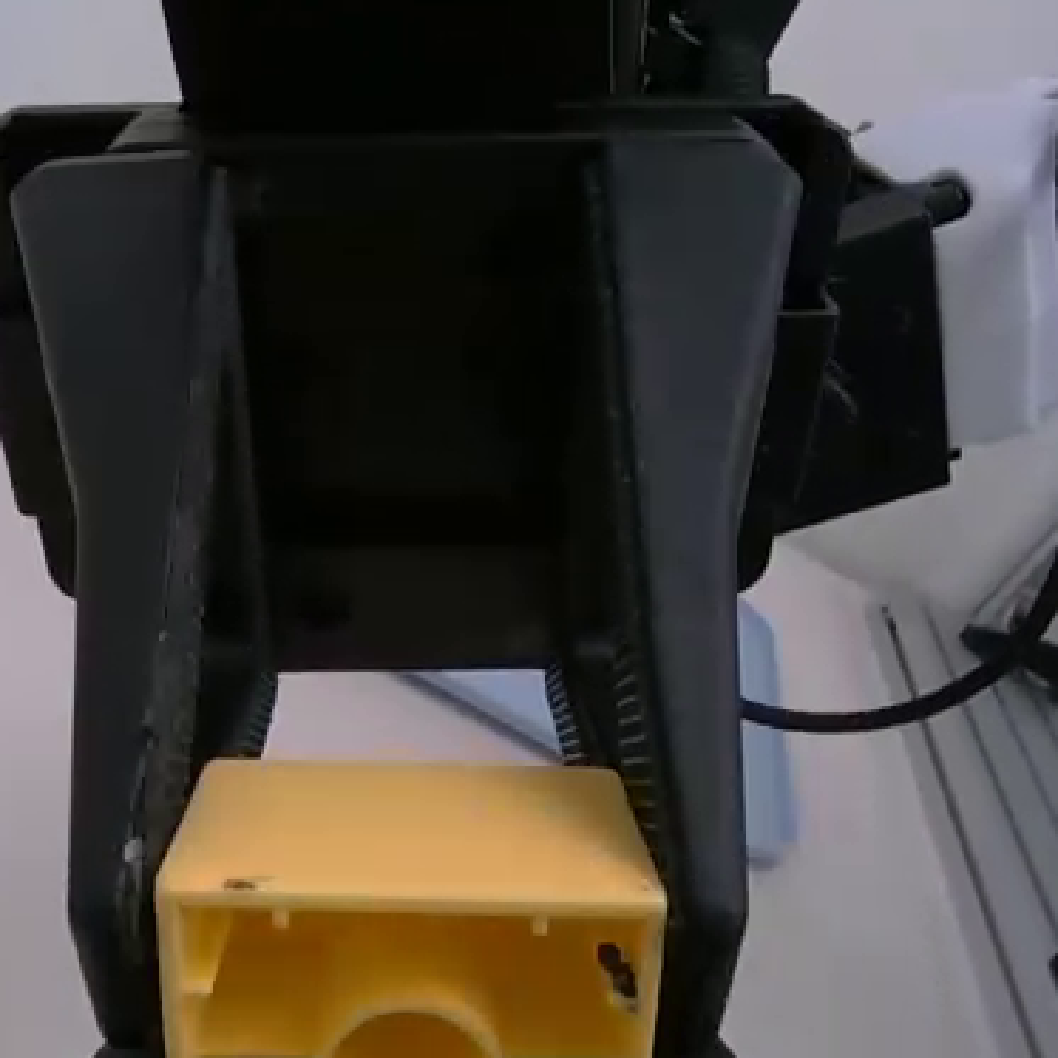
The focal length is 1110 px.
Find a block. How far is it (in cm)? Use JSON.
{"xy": [409, 951], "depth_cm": 6.9}
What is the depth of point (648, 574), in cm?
8.1
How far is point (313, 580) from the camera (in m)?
0.14
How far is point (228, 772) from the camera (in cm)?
8.2
